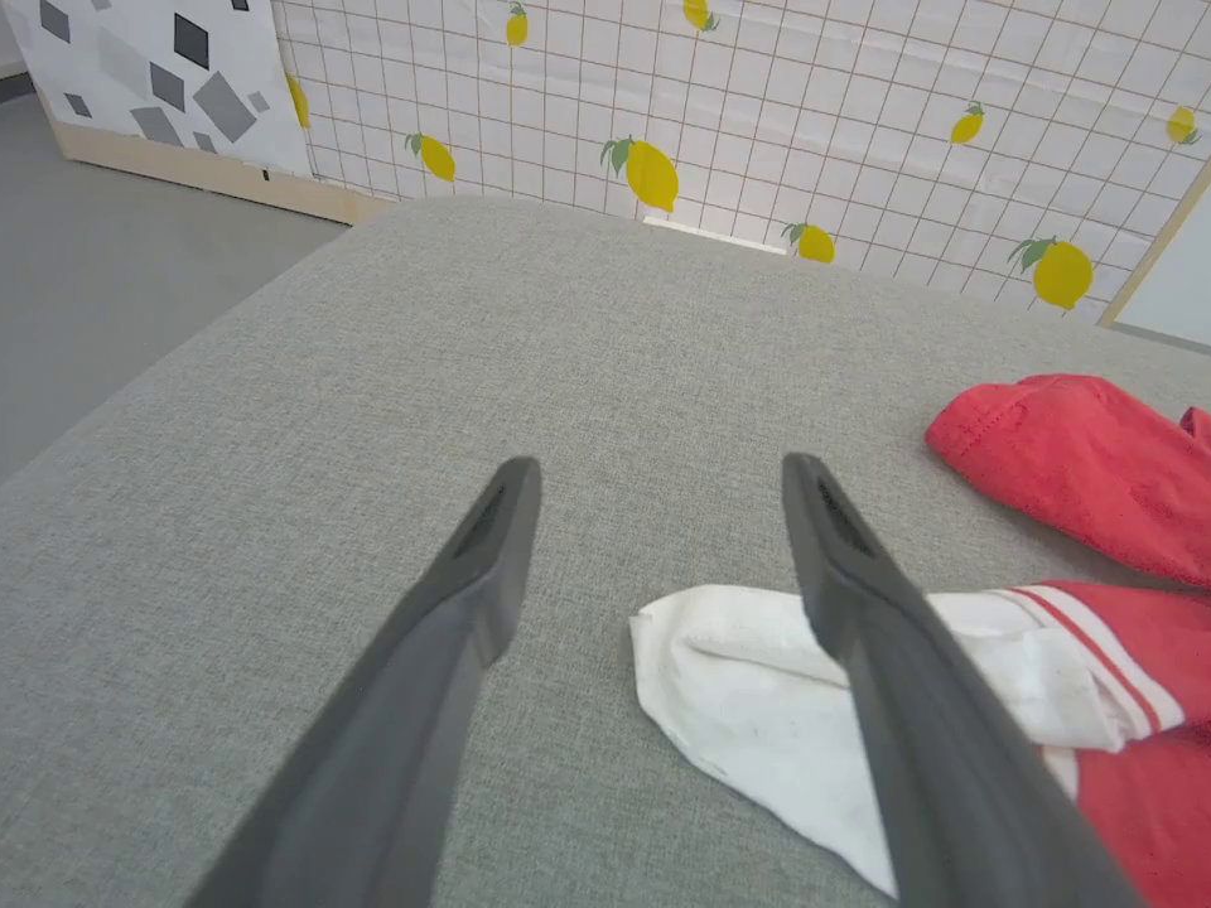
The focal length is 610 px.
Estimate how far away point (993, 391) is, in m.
0.248
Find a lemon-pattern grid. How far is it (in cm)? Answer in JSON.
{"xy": [840, 100], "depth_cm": 75.8}
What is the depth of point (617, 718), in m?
0.171
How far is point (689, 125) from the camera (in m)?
0.818
